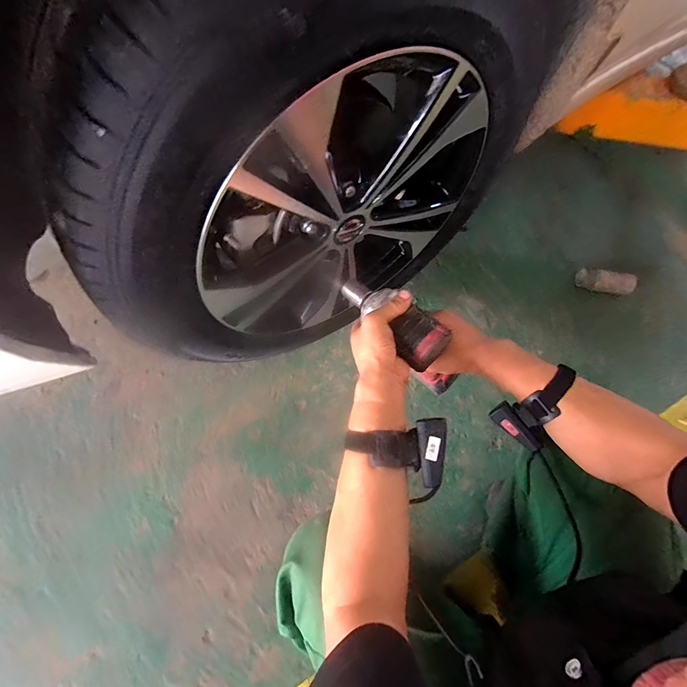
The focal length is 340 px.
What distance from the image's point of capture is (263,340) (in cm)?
59.9

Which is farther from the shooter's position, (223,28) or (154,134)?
(154,134)

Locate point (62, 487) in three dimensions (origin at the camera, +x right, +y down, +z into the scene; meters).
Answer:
(-0.576, 0.296, 0.699)

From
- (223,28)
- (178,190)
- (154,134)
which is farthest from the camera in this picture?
(178,190)

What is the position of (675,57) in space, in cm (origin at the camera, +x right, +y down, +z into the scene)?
(143.6, -123.6, 147.1)

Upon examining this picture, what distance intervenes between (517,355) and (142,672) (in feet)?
2.66

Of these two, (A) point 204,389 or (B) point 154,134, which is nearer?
(B) point 154,134

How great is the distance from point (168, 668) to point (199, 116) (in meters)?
0.83

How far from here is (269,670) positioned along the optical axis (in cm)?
59.4

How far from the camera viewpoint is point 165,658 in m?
0.60

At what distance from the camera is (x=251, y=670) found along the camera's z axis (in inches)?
23.51

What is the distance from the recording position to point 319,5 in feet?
0.74

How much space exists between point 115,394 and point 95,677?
1.653ft

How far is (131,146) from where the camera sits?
0.759 feet

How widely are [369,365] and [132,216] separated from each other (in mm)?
261

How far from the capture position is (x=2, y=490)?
0.69 m

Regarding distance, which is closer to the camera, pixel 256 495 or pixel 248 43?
pixel 248 43

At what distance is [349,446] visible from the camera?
371 millimetres

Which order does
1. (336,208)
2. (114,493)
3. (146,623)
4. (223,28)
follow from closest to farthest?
(223,28) < (336,208) < (146,623) < (114,493)

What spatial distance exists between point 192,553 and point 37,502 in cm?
33.8

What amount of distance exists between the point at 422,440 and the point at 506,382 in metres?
0.15

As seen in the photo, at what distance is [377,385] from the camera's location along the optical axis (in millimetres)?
379

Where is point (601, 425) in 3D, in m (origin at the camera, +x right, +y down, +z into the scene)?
(0.287, 0.091, 0.379)
